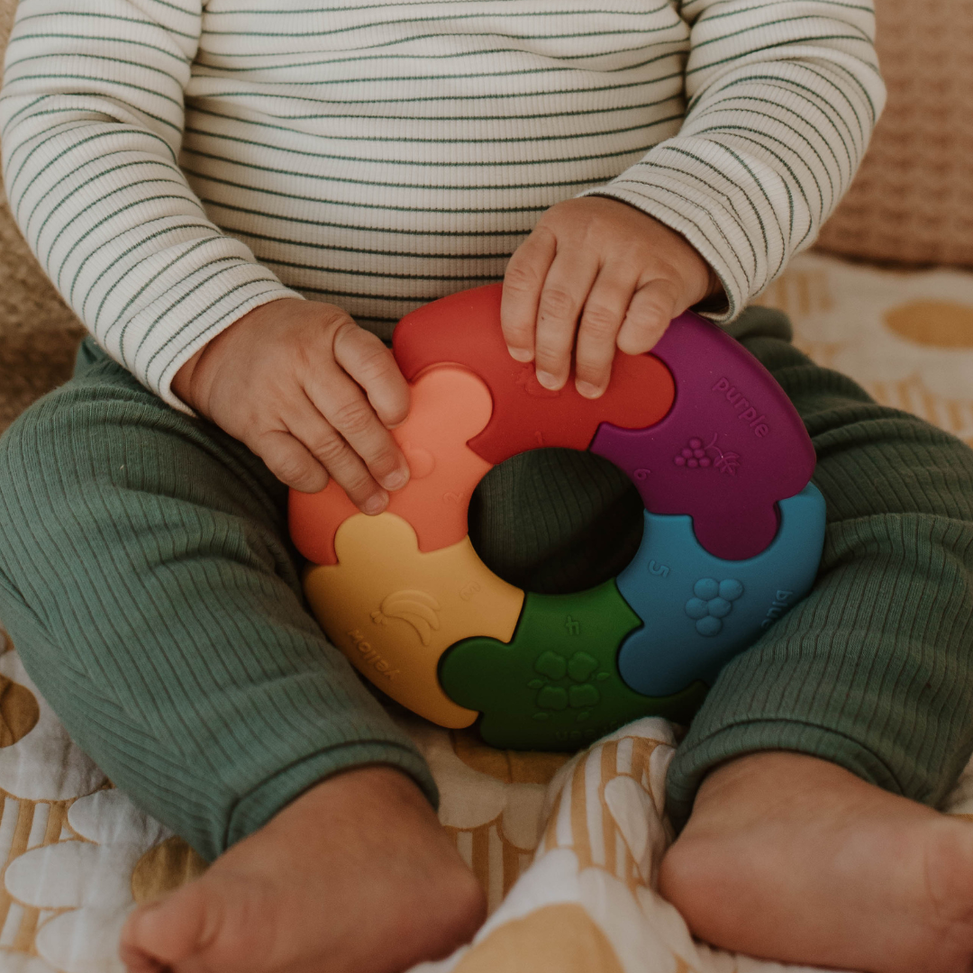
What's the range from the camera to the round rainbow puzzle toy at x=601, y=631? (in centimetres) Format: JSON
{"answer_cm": 36.2}
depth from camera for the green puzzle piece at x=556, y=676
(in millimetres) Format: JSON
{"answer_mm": 364}
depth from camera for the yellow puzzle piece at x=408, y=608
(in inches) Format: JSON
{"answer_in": 14.2}
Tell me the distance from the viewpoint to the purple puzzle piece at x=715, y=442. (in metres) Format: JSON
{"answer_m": 0.343}
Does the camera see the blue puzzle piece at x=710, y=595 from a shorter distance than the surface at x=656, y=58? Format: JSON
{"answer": true}
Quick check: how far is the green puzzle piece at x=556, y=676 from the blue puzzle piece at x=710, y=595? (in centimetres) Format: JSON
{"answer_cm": 4.4}
